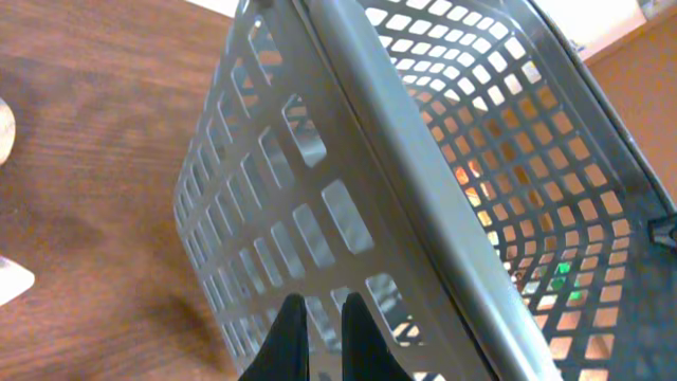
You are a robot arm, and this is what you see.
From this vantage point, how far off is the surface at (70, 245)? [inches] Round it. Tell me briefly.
Looking through the camera, the surface at (70, 245) is about 10 in away.
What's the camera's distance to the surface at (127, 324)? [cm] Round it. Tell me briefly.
The estimated depth of the surface at (127, 324) from the camera is 26 cm.
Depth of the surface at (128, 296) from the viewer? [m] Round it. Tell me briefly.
Seen from the camera, the surface at (128, 296) lies at a depth of 0.27 m.
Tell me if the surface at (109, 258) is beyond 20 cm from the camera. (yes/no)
Yes
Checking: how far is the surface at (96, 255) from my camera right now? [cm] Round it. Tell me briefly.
In camera coordinates, the surface at (96, 255) has a depth of 27 cm.
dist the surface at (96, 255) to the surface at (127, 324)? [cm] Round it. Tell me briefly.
Going straight from the surface at (96, 255) to the surface at (127, 324) covers 6 cm.
